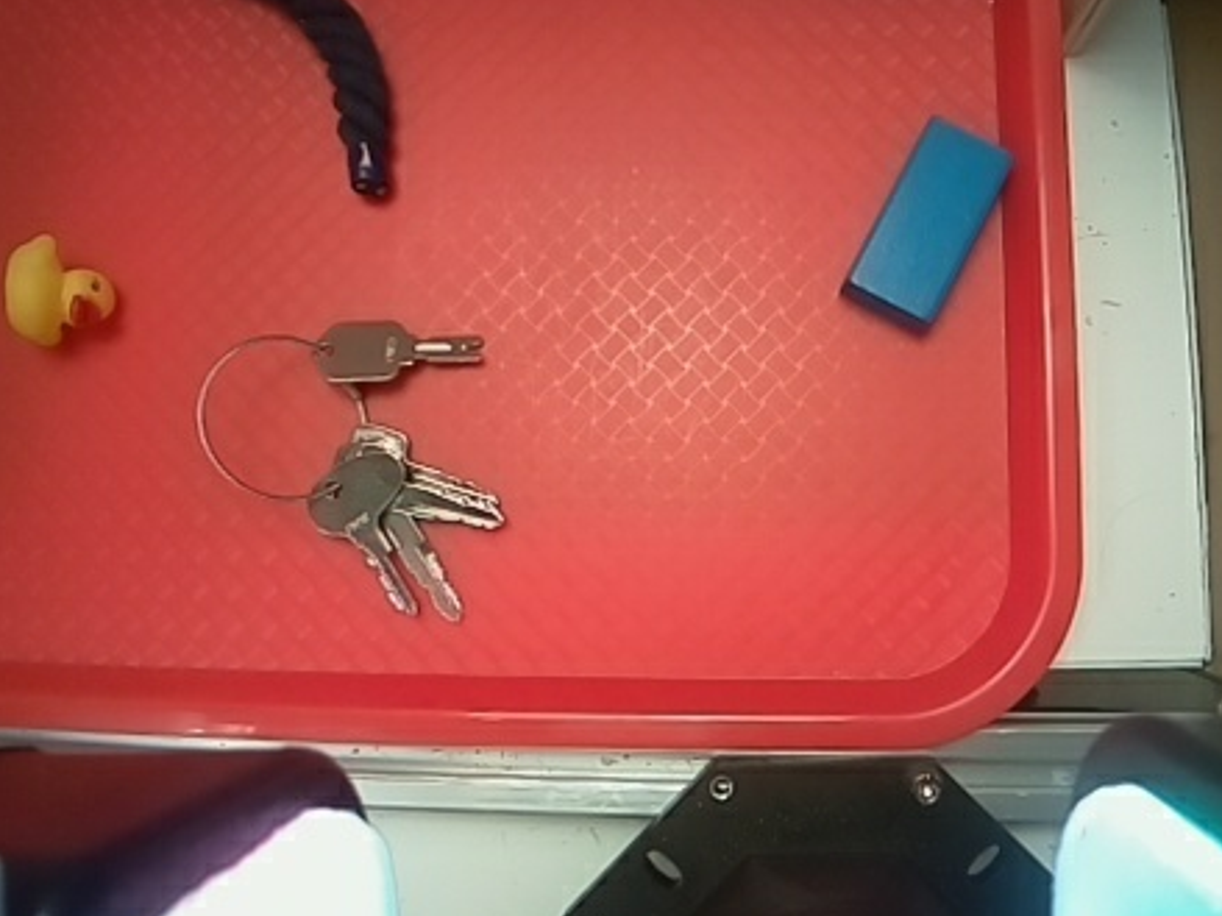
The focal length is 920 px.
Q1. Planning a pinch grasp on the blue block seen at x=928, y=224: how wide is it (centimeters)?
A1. 2.8 cm

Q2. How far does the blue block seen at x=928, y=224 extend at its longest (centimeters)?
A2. 6.5 cm

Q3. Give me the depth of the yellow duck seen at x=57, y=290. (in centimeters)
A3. 28.6 cm

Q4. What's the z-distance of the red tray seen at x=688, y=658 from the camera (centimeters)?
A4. 28.3 cm

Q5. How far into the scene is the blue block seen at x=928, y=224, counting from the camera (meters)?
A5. 0.283 m

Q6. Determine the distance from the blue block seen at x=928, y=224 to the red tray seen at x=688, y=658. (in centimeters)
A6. 15.3 cm

